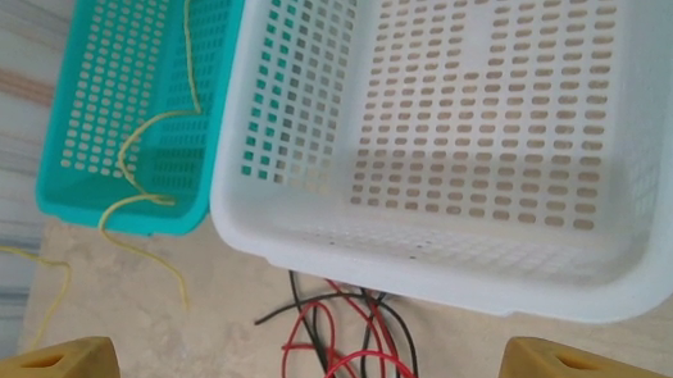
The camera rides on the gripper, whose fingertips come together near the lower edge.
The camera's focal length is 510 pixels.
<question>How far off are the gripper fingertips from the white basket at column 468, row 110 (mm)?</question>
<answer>291 millimetres</answer>
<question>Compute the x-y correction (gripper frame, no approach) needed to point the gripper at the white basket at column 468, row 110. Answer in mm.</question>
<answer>109 millimetres to the right, 43 millimetres down</answer>
